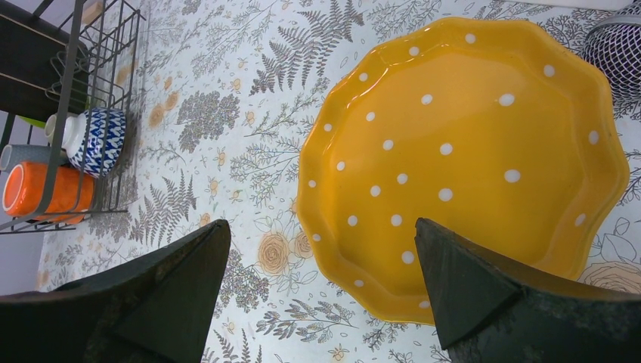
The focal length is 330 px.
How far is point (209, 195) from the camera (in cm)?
39.8
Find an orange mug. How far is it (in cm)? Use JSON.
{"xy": [23, 192], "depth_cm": 45.5}
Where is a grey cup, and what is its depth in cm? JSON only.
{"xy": [17, 153], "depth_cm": 49.3}
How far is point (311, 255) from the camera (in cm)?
30.1
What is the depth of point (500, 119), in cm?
19.2
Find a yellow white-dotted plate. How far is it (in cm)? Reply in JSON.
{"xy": [463, 139], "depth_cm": 20.3}
